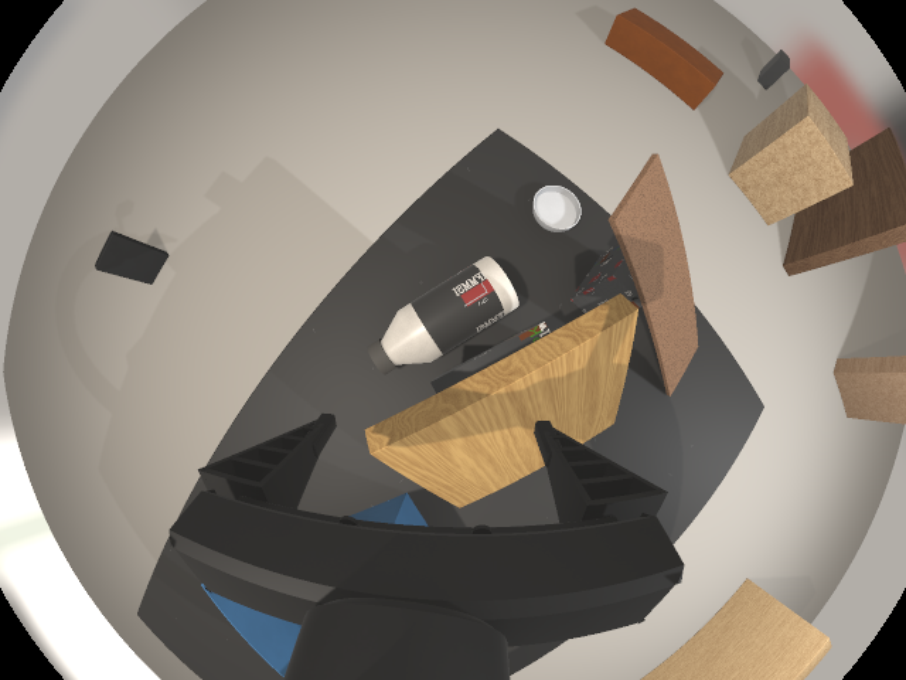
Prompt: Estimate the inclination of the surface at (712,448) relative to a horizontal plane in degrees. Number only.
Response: 0

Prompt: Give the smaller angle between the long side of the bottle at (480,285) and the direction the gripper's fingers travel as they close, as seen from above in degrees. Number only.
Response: 33

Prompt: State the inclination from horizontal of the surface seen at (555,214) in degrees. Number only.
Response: 0

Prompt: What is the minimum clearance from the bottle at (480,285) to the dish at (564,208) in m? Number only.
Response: 0.076

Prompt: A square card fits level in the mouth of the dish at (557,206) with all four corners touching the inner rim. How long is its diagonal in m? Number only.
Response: 0.050

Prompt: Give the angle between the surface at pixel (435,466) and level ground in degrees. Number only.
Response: 50

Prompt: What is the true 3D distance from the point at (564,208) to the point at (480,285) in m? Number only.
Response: 0.147

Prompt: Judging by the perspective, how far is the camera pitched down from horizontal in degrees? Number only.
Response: 86

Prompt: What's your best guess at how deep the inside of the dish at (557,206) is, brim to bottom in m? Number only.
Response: 0.010

